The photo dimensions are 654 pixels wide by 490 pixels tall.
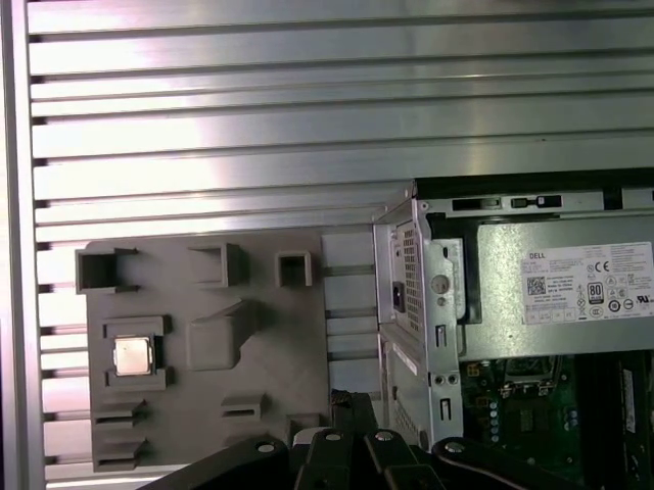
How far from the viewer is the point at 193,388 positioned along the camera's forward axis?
1.219 feet

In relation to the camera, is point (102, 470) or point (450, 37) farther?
point (450, 37)

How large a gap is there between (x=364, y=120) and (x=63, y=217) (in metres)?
0.30

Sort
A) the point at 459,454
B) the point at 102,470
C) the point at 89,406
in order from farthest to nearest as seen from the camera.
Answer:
the point at 89,406
the point at 102,470
the point at 459,454

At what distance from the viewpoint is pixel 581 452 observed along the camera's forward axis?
14.34 inches

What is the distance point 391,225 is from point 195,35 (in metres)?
0.27

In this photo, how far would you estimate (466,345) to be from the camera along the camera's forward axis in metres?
0.22

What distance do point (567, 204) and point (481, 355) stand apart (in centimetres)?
9.5

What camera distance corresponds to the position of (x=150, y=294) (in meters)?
0.37

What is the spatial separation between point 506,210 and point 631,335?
0.339 feet

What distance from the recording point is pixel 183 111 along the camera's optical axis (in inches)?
15.26

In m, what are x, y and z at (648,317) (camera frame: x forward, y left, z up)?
(0.227, -0.184, -0.037)

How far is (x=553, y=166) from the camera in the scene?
1.280 ft

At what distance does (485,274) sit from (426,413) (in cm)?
8.3

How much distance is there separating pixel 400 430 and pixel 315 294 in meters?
0.14

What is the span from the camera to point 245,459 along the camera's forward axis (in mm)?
97

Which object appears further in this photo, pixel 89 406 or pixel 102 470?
pixel 89 406

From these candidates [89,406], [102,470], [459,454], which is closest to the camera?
[459,454]

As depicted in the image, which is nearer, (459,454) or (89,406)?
(459,454)

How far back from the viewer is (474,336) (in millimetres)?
225

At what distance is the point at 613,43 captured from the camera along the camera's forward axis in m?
0.40

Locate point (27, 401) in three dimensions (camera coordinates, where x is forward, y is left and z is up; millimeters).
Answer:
(376, 280, -140)

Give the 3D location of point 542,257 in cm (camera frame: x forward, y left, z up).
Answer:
(22.7, -12.2, -0.3)
